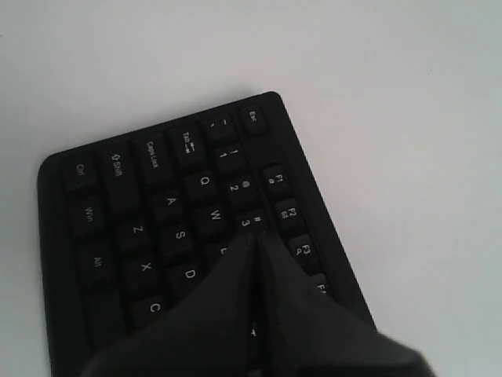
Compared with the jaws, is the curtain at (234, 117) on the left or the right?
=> not in the image
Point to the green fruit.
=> no green fruit in this image
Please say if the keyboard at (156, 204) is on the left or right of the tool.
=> left
